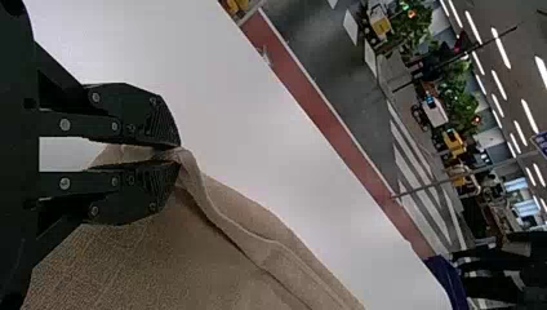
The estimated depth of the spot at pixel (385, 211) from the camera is 3.18 m.
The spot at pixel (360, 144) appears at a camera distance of 3.52 m.
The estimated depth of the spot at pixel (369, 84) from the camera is 5.56 m.
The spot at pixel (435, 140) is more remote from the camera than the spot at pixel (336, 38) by 2.83 m.
